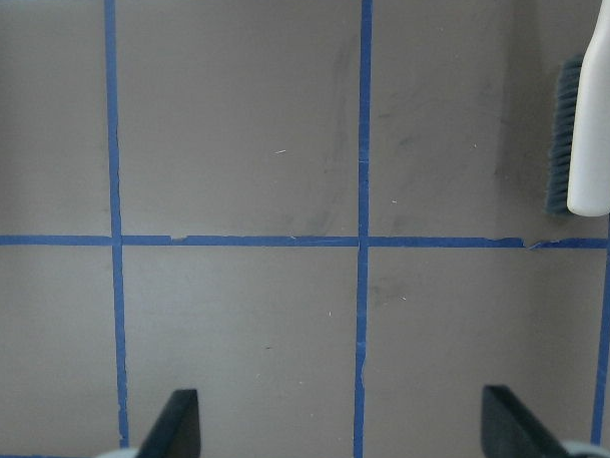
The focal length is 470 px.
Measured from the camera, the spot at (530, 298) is 0.451m away.
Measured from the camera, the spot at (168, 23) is 0.438m away.
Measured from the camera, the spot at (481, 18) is 0.425m away.
